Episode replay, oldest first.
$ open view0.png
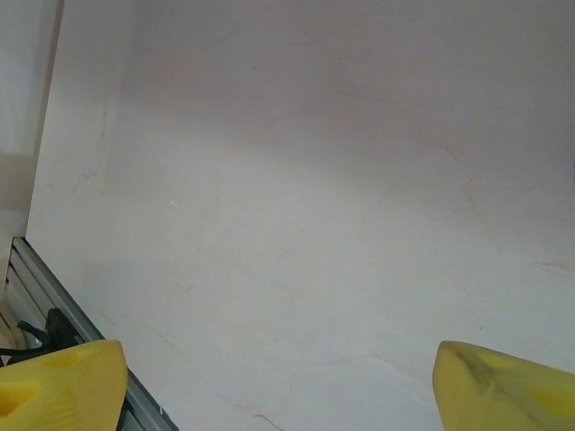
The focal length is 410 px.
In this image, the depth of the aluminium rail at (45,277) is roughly 53.6 cm.
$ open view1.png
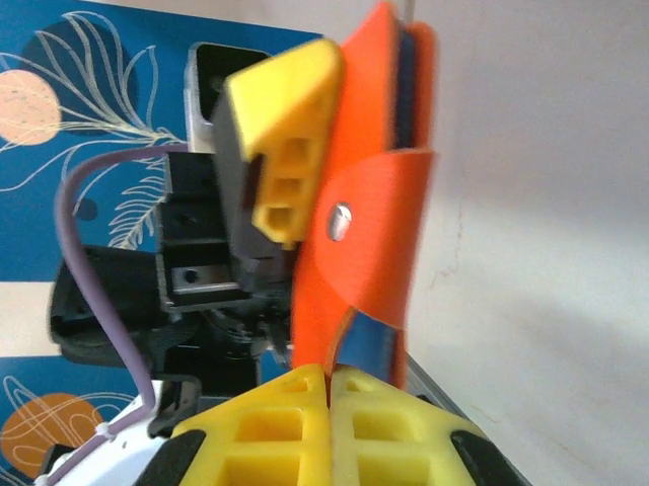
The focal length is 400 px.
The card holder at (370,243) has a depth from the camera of 8.9 cm.
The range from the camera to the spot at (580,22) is 30.9 cm.
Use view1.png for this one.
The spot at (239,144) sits 12.1 cm from the camera.
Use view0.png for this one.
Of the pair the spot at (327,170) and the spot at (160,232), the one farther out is the spot at (160,232).
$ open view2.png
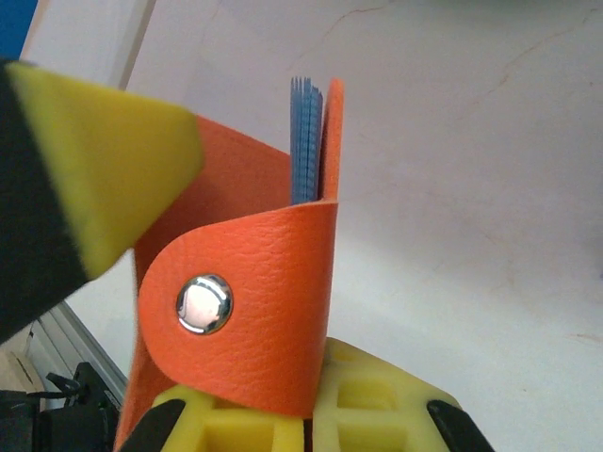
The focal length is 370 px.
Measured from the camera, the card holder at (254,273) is 5.9 cm away.
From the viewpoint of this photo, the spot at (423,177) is 24.3 cm away.
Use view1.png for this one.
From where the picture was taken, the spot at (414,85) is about 9.1 cm away.
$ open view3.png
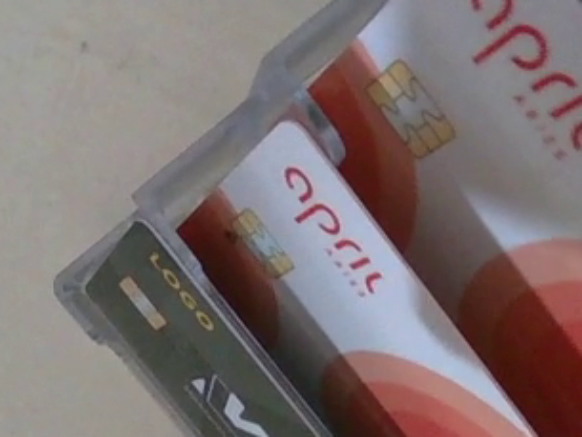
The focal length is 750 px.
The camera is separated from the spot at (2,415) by 16.1 cm.
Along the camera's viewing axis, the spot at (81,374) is 16.1 cm out.
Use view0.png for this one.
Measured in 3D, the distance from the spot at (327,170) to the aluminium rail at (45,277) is 47.4 cm.
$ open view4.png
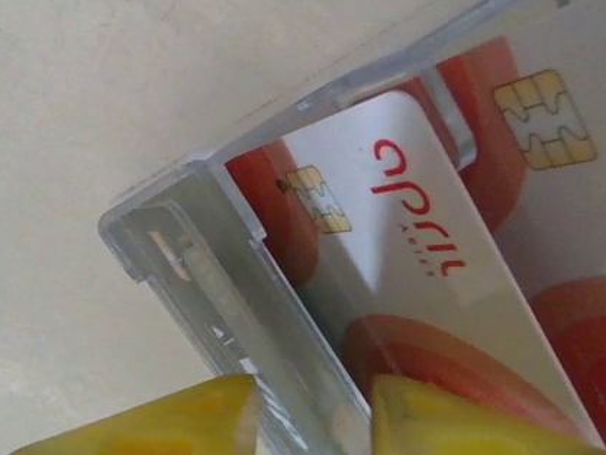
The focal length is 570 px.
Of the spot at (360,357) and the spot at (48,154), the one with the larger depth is the spot at (48,154).
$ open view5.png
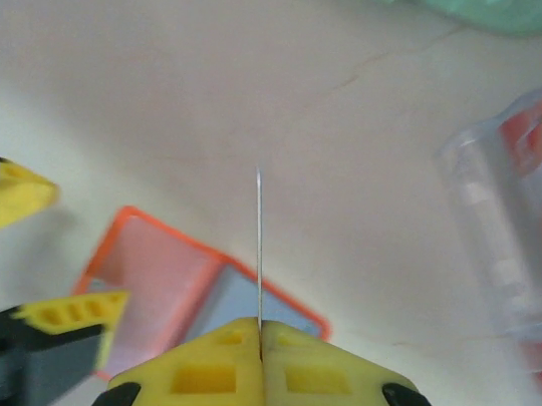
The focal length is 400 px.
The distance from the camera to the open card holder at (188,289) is 25.5 cm.
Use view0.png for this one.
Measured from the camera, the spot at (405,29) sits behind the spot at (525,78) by 3.7 cm.
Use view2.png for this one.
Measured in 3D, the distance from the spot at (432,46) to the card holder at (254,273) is 26.0 cm.
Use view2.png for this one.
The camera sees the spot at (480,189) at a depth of 21.9 cm.
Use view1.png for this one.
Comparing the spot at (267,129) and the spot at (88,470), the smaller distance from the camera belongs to the spot at (267,129).
